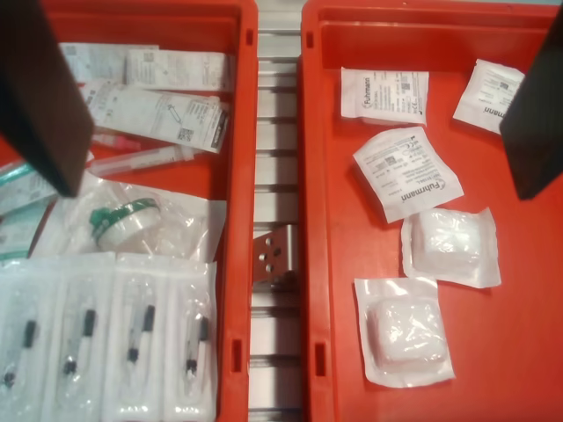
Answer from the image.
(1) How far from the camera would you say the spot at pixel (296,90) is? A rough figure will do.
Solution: 56 cm
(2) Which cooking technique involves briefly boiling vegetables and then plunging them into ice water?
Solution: Blanching
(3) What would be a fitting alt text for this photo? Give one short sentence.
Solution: Two red bins holding packaged medical supplies sit side by side, seen from above.
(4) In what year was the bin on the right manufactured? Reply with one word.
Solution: Unknown
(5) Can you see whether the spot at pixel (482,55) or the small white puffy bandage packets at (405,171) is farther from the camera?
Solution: the spot at pixel (482,55)
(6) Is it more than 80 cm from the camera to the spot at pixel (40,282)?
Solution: no
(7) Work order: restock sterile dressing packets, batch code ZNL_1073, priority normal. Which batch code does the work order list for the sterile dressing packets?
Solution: The batch code listed is ZNL_1073.
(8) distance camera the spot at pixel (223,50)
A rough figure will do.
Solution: 55 cm
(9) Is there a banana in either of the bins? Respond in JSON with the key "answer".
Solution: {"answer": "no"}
